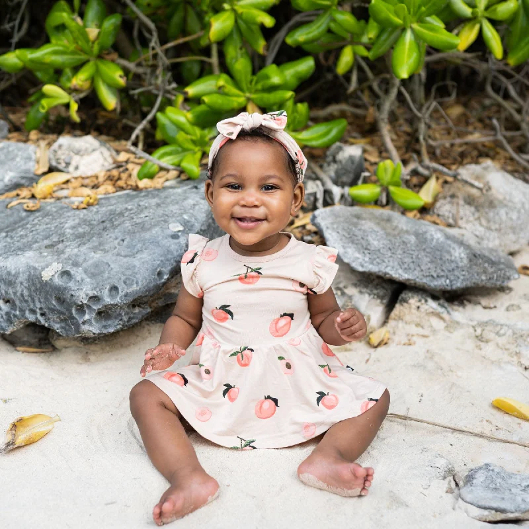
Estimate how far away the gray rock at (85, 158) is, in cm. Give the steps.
Edge pixels: (48, 156), (115, 155)
Actual size ≈ 37.4 cm
Size in pixels = √((115 - 48)² + (156 - 155)²) = 67 px
Focal length ≈ 590 px
Depth = focal length · actual size / size in pixels = 590 · 37.4 / 67 = 329.3 cm
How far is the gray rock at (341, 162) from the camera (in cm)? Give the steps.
Edge pixels: (342, 143), (342, 187)
Actual size ≈ 25.0 cm
Size in pixels = 187 - 143 = 44 px
Depth = focal length · actual size / size in pixels = 590 · 25.0 / 44 = 335.2 cm
